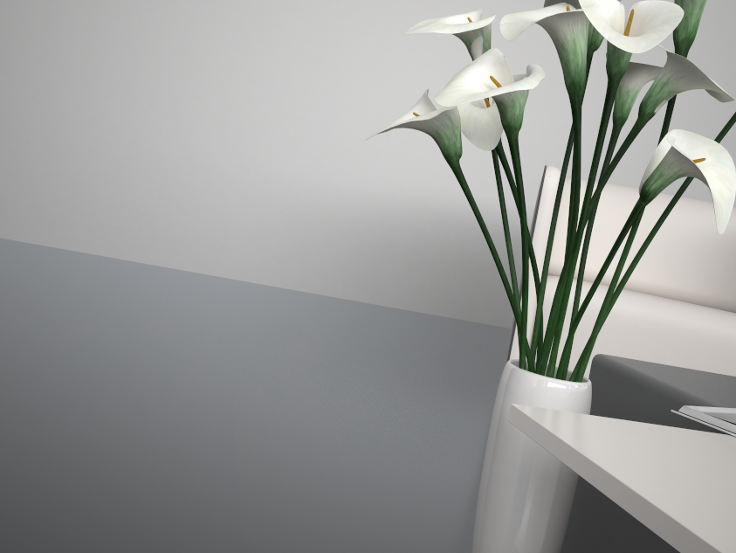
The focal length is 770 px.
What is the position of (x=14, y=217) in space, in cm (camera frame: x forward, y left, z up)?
(342, 156, 26)

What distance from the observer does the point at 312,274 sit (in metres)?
3.73

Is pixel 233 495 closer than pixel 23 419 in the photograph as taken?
Yes

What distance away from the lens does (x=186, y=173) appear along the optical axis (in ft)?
11.6

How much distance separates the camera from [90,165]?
3.46 meters

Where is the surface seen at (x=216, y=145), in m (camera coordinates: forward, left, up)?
(3.56, 0.71, 0.61)

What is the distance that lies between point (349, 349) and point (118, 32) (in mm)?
1919

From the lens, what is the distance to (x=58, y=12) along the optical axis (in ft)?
10.9

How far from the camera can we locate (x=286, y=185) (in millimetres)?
3645

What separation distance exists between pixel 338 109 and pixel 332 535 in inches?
109

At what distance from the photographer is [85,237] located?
350cm

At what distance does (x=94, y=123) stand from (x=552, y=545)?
3.06 metres

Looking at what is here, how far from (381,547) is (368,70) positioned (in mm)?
2861

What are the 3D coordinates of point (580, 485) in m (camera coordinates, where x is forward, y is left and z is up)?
(1.17, -0.31, -0.30)

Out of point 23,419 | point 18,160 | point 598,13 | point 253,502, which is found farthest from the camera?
point 18,160

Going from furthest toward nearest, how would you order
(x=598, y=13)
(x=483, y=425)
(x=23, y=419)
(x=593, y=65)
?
(x=593, y=65)
(x=483, y=425)
(x=23, y=419)
(x=598, y=13)

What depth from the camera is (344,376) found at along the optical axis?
213 centimetres

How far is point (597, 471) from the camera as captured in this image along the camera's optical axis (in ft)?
1.86

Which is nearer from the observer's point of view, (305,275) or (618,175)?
(305,275)

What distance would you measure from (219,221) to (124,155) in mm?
523

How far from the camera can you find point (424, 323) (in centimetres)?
349

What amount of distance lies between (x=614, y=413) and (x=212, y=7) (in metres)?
2.96
